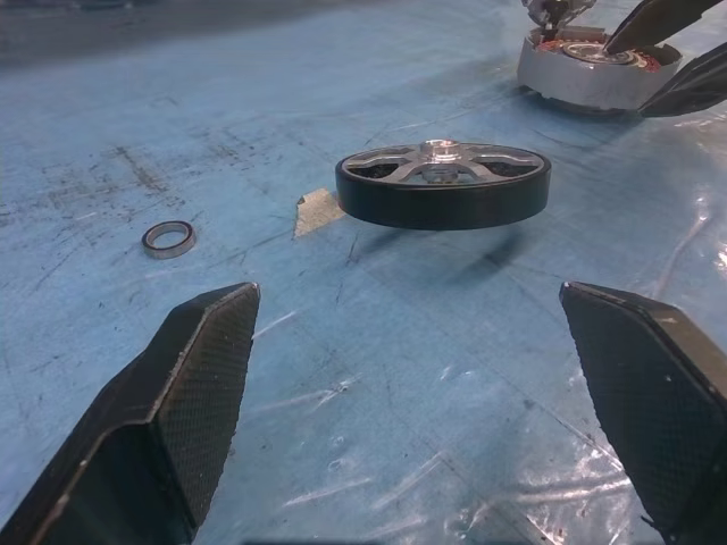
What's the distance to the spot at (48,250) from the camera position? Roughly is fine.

Its depth is about 18 cm.

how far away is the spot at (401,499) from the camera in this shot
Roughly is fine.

The camera is 11 cm from the spot at (401,499).

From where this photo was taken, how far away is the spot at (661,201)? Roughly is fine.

Estimated at 21 cm.

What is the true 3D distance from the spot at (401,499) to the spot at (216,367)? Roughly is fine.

Straight line: 6 cm.

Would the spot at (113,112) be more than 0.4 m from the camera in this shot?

no

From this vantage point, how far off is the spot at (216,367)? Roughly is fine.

Somewhere near 8 cm.

